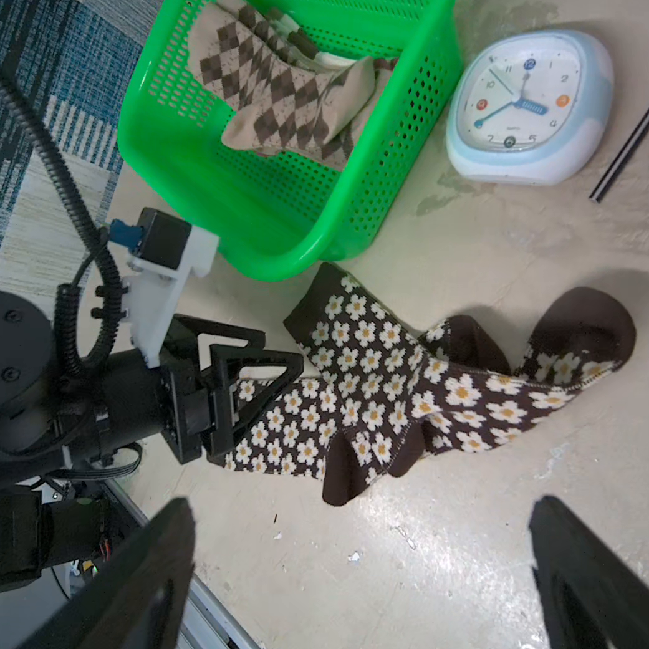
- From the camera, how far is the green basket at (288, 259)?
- About 28.3cm.
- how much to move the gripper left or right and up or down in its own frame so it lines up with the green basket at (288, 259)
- 5.1cm to the left / 2.2cm down.
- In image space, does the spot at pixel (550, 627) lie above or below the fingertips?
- Below.
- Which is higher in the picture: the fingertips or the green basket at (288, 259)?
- The green basket at (288, 259).
